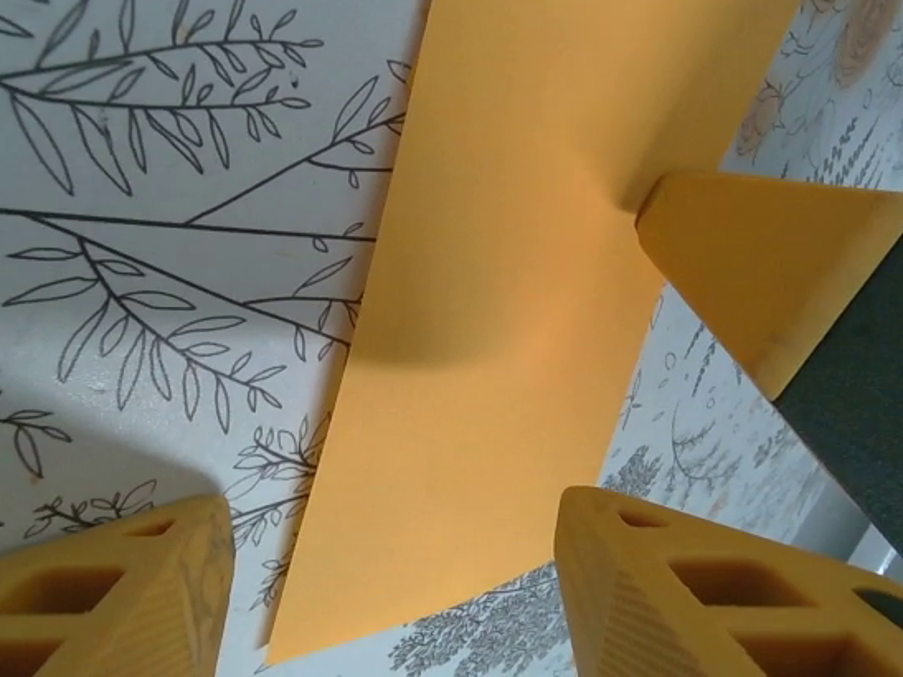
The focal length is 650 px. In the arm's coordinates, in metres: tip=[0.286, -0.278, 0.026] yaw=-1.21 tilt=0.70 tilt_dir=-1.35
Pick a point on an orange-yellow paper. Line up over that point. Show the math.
Orange-yellow paper: pixel (609, 20)
Going straight down, the gripper lands at: (329, 460)
Offset right in the picture ≈ 0.058 m
Offset up in the picture ≈ 0.060 m
Picture right, in the arm's axes = (cos(yaw), sin(yaw)) = (cos(-1.21), sin(-1.21)) = (0.353, -0.936)
Picture up, in the arm's axes = (-sin(yaw), cos(yaw)) = (0.936, 0.353)
Move = offset right · picture right + offset up · picture up = 0.058 · (0.353, -0.936) + 0.060 · (0.936, 0.353) = (0.077, -0.033) m
Target = tip + move = (0.286, -0.278) + (0.077, -0.033) = (0.363, -0.311) m
Distance to move = √(0.077² + (-0.033)²) = 0.084 m
Lined up already (within 0.02 m)? 0.084 ≥ 0.02, so no
